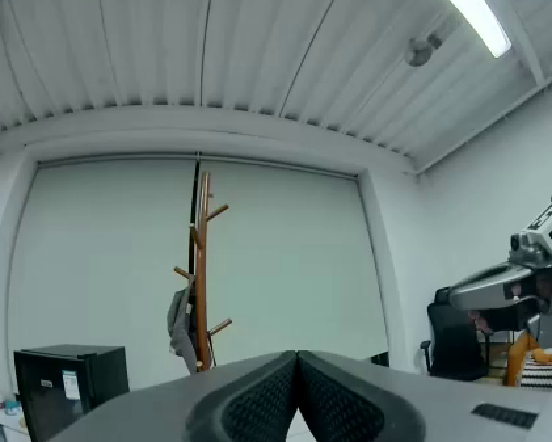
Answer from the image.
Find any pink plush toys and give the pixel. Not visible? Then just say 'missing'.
missing
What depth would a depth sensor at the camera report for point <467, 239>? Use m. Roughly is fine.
roughly 1.6 meters
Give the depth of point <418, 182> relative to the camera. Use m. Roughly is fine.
roughly 2.3 meters
